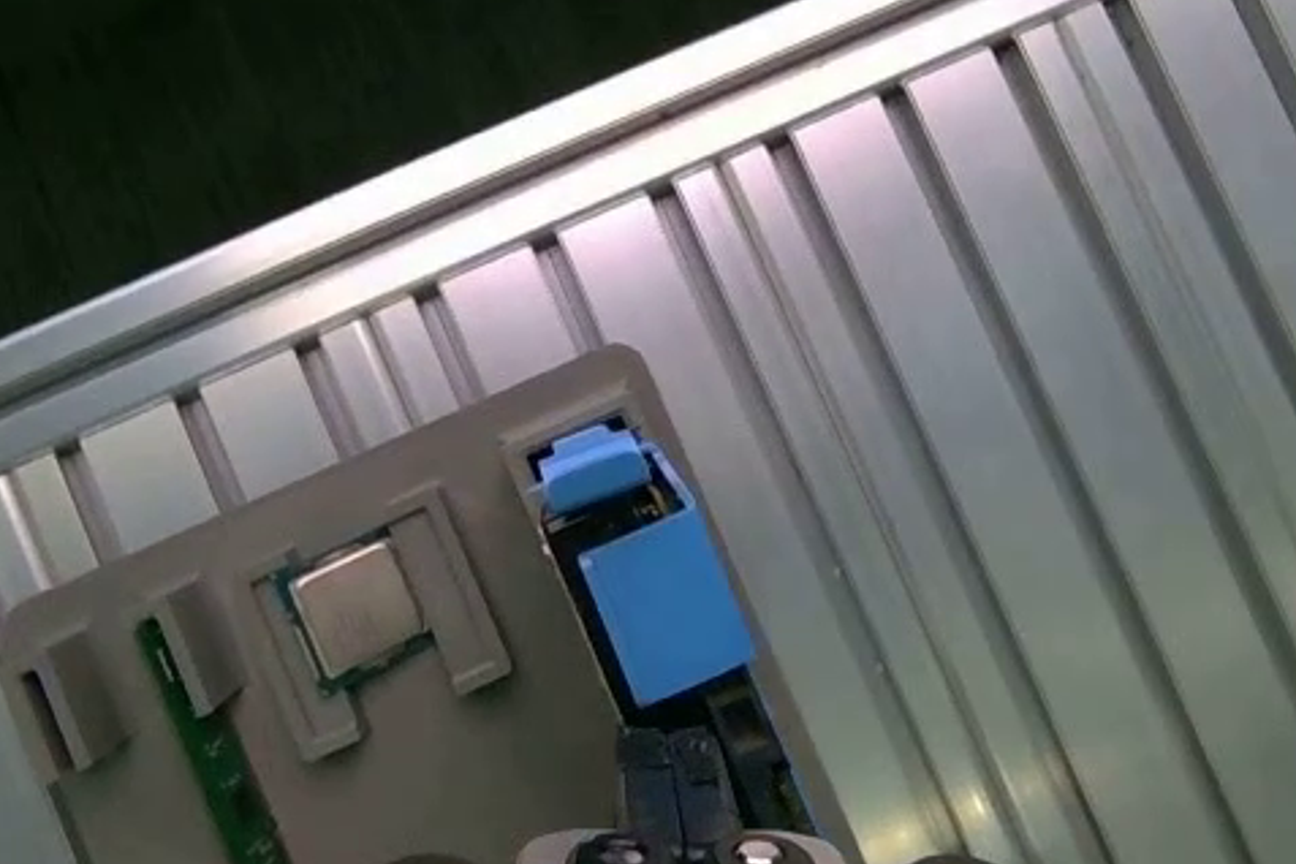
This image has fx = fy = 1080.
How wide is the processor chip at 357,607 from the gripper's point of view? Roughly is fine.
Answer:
I'd say 3 cm.
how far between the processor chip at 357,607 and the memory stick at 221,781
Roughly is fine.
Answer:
That's roughly 6 cm.
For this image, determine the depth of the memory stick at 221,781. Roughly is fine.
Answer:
The camera is 30 cm from the memory stick at 221,781.
